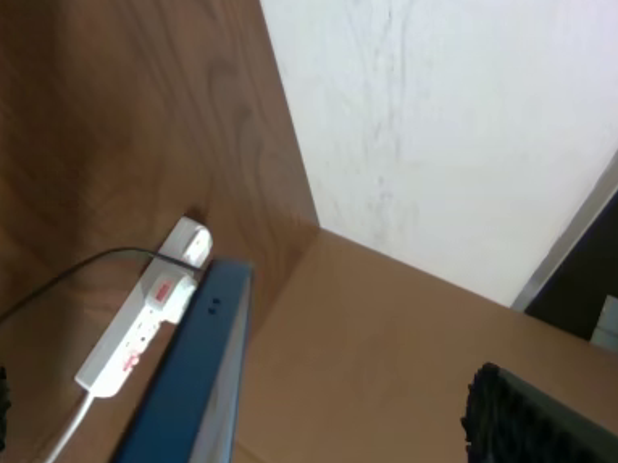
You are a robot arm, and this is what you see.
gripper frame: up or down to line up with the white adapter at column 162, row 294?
In the gripper frame, pointing straight at the white adapter at column 162, row 294 requires the gripper to move down.

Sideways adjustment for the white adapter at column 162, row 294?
In the left-right direction, the white adapter at column 162, row 294 is displaced from the claw by 0.081 metres left.

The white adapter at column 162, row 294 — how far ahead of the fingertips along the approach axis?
The along-axis distance from the fingertips to the white adapter at column 162, row 294 works out to 0.360 metres.

